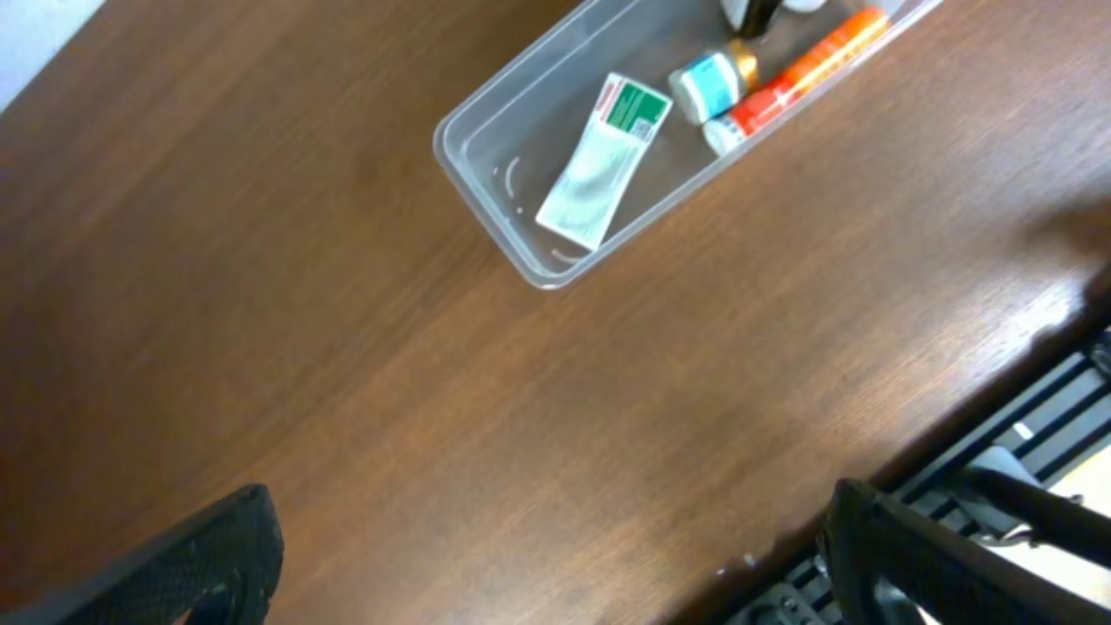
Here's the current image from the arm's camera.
The container at 507,138 is fixed in place; which horizontal direction should the white cap at 723,132 be shifted to reach it? Left.
is the green label too wide for a gripper opening of 2 centimeters? Yes.
the move from the white cap at 723,132 to the green label at 637,105 in camera left/right, up/down, forward/back? 6 centimeters left, then 2 centimeters up, then 1 centimeter forward.
